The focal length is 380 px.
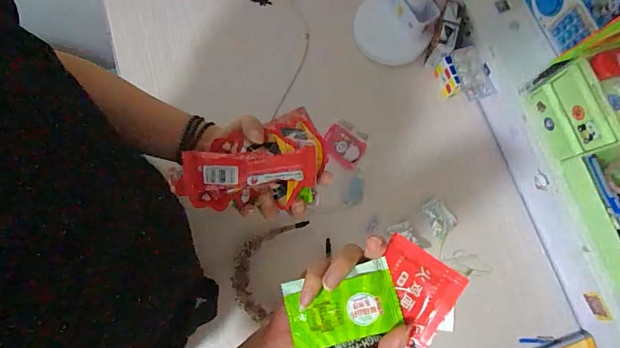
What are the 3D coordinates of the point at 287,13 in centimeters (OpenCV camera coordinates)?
(-4.4, -31.3, 73.8)

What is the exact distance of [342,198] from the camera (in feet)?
2.094

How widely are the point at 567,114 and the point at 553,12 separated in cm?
14.8

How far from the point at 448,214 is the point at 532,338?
0.219 metres

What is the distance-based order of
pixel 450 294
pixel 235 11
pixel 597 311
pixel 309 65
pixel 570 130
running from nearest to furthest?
pixel 450 294, pixel 570 130, pixel 597 311, pixel 235 11, pixel 309 65

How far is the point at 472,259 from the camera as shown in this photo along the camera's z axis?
0.614m

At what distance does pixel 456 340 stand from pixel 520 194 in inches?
10.15

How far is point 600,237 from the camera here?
0.490 m

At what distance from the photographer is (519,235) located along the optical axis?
599mm

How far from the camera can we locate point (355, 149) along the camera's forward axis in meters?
0.645

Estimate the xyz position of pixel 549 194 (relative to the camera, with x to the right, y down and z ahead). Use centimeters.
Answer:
(35.5, 3.1, 56.6)

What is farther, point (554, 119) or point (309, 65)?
point (309, 65)

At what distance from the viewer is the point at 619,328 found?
518 mm

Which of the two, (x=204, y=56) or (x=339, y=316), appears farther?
(x=204, y=56)

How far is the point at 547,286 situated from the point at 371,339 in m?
0.439

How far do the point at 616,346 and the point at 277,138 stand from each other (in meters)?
0.552

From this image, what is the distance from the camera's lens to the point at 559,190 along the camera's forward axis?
541 mm

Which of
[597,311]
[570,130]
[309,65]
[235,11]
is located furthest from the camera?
[309,65]

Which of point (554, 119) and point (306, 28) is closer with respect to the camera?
point (554, 119)

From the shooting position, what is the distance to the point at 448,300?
0.273 metres

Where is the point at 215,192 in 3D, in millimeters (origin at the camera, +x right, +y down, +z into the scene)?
(-93, 18, 374)

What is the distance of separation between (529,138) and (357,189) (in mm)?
270

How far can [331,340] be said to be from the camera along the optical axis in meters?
0.285
